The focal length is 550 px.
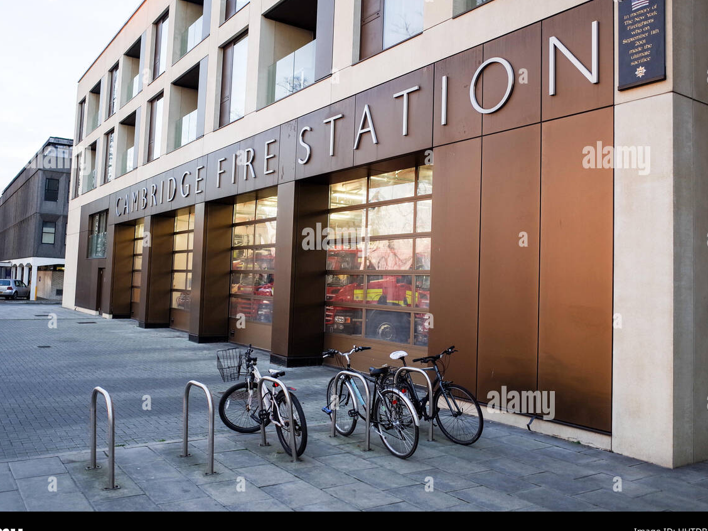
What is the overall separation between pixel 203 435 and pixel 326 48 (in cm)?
850

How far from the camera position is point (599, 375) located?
6322mm

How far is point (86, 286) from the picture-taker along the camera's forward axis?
2755 centimetres

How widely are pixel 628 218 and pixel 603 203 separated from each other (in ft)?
1.16

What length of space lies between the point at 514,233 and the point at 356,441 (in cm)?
342

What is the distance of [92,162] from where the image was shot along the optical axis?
29289mm

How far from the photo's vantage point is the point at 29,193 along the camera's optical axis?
166 feet

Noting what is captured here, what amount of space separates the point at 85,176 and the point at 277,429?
27872 millimetres

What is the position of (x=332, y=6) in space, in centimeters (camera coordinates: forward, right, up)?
(1149, -46, 540)

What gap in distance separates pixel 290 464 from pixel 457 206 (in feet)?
15.1

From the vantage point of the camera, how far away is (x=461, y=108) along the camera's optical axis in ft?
27.3

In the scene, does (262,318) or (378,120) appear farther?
(262,318)

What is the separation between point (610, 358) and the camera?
624 centimetres

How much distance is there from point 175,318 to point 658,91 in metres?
17.1

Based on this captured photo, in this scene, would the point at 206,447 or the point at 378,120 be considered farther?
the point at 378,120

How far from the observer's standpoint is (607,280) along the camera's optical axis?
20.8 ft

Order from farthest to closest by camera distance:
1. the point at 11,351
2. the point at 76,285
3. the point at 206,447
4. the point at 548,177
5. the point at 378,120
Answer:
the point at 76,285
the point at 11,351
the point at 378,120
the point at 548,177
the point at 206,447

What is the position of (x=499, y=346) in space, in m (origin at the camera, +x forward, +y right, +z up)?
(7.50, 1.96, -1.10)

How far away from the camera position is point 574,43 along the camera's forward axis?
270 inches

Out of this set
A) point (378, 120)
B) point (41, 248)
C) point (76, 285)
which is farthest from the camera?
point (41, 248)

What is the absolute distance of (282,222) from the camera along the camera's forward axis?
40.6 feet

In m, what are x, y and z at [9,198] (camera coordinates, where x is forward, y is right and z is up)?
(61.89, -39.59, 7.75)

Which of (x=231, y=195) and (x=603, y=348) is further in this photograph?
(x=231, y=195)
